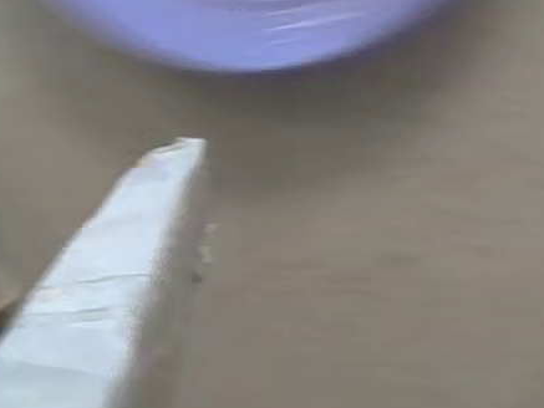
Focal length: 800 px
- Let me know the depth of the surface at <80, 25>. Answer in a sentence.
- The z-distance from the camera to the surface at <80, 25> is 12.1in.
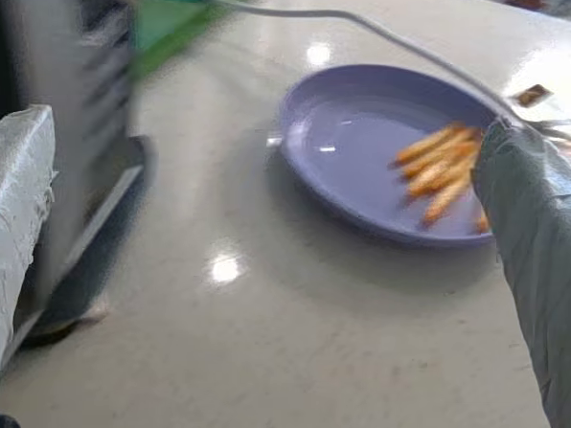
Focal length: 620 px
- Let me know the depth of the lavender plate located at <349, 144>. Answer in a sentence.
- The z-distance from the camera to the lavender plate located at <349, 144> is 20.1in.
